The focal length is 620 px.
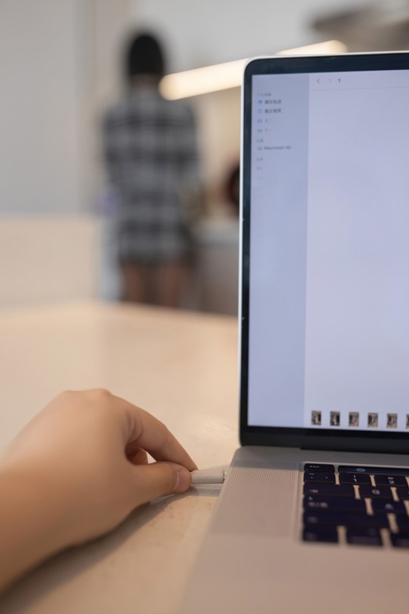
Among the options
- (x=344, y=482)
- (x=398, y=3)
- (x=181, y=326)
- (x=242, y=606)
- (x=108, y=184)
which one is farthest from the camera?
(x=108, y=184)

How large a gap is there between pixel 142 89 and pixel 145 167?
319 millimetres

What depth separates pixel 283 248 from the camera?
45 cm

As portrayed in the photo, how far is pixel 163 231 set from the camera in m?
2.75

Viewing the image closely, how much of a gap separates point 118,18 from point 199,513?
3527mm

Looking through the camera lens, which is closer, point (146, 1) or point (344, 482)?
point (344, 482)

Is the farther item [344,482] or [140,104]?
[140,104]

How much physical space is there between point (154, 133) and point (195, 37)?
96 cm

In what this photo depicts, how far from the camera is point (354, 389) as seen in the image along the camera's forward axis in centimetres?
44

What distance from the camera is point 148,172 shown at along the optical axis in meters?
2.68

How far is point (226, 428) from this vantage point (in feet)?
1.91

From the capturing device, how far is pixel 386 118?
0.43 m

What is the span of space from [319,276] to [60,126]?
3159 mm

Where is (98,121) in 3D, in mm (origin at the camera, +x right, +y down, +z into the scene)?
(-565, -985, 3324)

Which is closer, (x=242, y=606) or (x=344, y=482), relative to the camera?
(x=242, y=606)

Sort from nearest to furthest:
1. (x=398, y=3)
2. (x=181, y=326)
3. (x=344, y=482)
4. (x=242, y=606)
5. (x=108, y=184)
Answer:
(x=242, y=606), (x=344, y=482), (x=181, y=326), (x=398, y=3), (x=108, y=184)

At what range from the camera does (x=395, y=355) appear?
436 mm

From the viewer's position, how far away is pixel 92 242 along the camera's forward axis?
4.71 feet

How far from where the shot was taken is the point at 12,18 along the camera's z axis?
3.15m

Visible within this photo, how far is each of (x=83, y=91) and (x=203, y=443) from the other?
3.15m

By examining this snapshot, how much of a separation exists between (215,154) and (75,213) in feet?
2.73

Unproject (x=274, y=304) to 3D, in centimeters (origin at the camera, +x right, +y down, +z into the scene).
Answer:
(5, 0, 45)

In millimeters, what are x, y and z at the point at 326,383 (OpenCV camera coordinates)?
(86, 54, 443)
